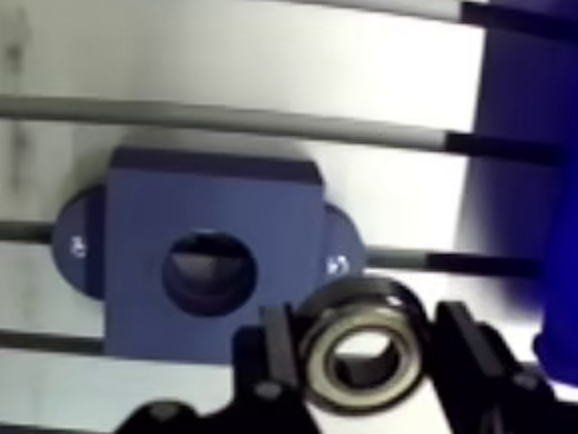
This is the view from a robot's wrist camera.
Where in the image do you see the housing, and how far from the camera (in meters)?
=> column 213, row 205, 0.262 m
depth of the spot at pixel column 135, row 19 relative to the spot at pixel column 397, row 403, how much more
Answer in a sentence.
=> The distance from the camera to the spot at pixel column 135, row 19 exceeds that to the spot at pixel column 397, row 403 by 0.079 m.
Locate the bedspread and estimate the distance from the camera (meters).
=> I can't spot any bedspread.
